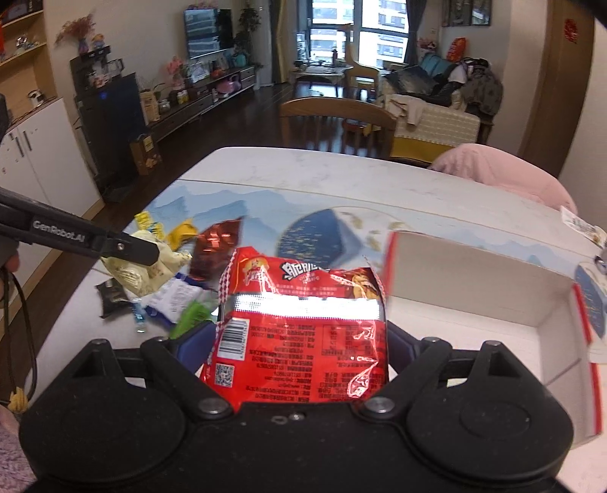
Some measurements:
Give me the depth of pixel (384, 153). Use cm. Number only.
97.0
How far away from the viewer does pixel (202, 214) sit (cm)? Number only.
50.0
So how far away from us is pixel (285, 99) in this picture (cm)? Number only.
349.5
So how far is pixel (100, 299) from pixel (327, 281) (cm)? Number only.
40.8
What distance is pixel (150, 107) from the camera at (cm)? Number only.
205.6
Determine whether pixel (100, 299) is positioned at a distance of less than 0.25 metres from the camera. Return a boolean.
False
